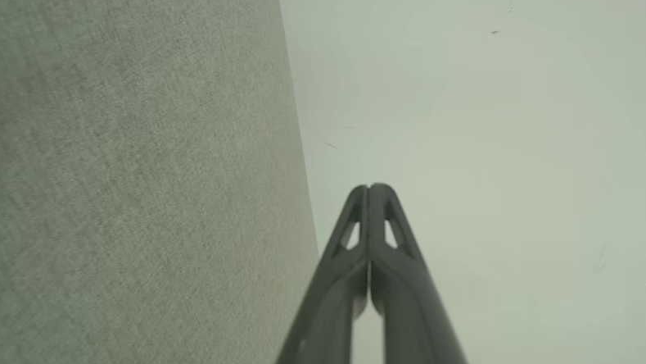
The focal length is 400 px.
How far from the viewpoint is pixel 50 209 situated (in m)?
0.168

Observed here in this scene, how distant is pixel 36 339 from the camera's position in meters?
0.164

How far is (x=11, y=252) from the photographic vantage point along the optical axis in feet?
0.506

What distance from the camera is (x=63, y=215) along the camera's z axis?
0.568ft

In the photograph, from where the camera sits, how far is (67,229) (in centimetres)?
17.6

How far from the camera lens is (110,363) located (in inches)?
7.67

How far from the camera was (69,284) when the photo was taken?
0.584ft

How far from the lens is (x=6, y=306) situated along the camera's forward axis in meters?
0.153

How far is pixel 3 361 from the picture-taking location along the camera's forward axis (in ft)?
0.496
